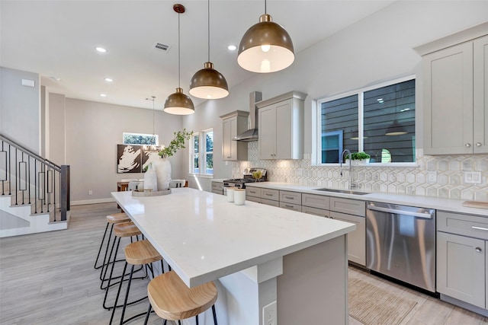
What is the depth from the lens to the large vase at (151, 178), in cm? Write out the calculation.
Edges: (150, 163), (150, 190)
Actual size parallel to the image plane ≈ 32.9 cm
Size in pixels = 190 - 163 = 27 px
Focal length ≈ 220 px
Distance from the camera = focal length * actual size / size in pixels = 220 * 32.9 / 27 = 268.1 cm
